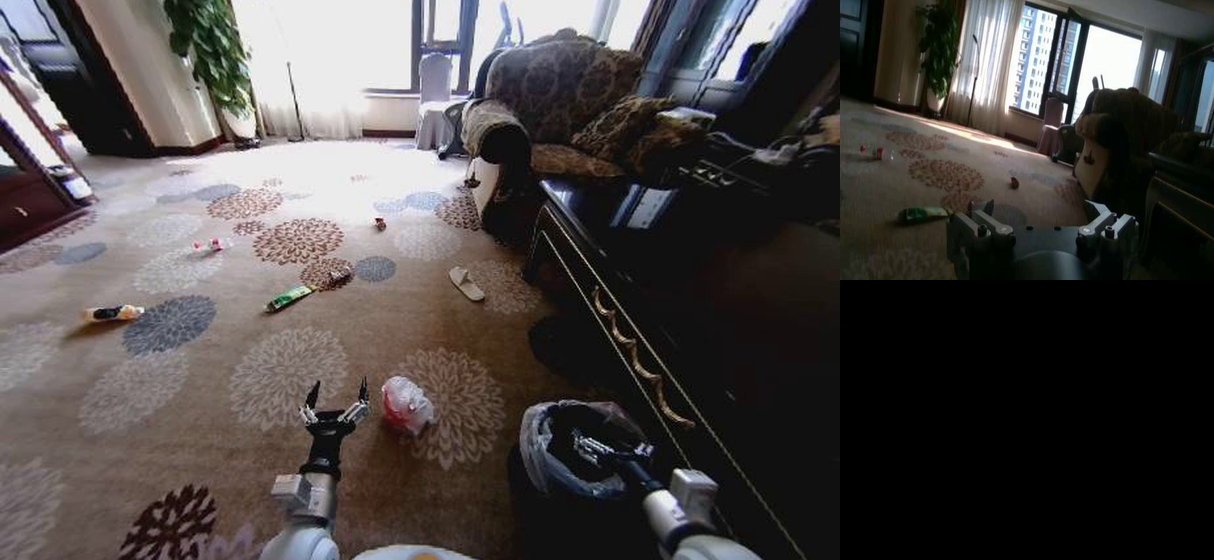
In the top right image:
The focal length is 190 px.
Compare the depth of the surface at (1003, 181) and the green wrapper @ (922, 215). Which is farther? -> The surface at (1003, 181)
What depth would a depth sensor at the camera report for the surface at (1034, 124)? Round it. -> About 4.1 m
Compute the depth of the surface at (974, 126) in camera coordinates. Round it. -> About 4.1 m
